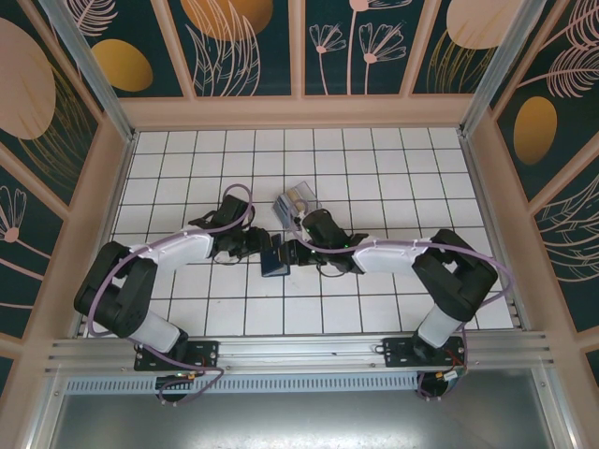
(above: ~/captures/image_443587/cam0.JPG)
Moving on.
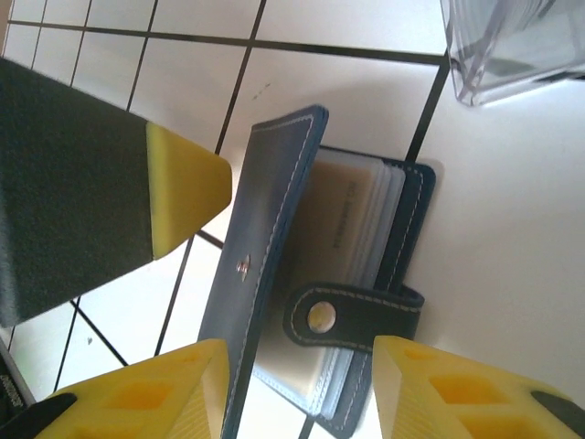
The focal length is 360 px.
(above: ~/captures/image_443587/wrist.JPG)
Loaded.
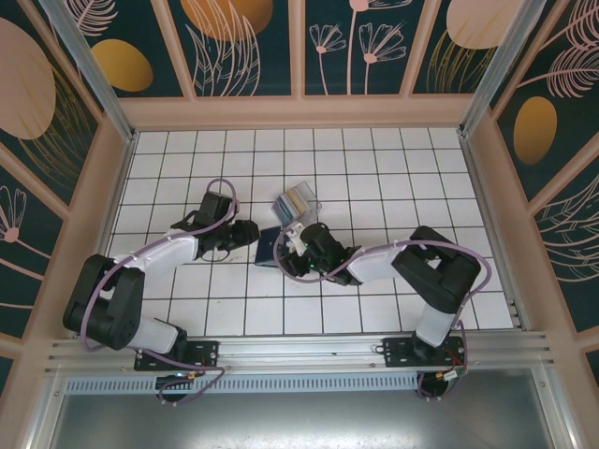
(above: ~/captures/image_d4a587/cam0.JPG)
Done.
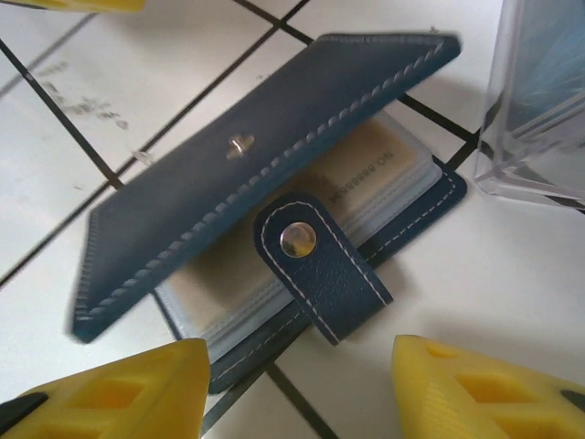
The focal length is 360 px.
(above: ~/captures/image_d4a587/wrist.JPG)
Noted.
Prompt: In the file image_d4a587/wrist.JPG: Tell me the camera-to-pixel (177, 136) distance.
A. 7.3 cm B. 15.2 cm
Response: B.

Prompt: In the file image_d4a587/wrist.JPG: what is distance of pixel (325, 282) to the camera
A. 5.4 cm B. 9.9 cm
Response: B.

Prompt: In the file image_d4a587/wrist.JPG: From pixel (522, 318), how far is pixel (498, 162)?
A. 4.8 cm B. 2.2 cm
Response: A.

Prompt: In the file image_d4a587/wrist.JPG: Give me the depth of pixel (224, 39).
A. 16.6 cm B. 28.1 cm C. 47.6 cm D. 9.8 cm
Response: A.

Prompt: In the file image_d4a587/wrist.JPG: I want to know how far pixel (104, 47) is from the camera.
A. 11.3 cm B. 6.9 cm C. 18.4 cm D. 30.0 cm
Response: C.

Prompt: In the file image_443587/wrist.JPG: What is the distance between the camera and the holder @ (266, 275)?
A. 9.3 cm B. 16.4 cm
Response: A.

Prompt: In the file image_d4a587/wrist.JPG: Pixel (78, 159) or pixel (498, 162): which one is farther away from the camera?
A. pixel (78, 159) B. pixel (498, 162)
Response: A.

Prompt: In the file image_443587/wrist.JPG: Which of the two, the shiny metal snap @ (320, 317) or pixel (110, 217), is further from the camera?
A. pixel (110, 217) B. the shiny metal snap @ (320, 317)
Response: B.

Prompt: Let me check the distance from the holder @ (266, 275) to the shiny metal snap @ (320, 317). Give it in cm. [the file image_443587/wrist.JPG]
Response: 2.5 cm

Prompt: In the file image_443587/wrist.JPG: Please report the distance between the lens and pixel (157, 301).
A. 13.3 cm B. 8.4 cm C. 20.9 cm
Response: C.

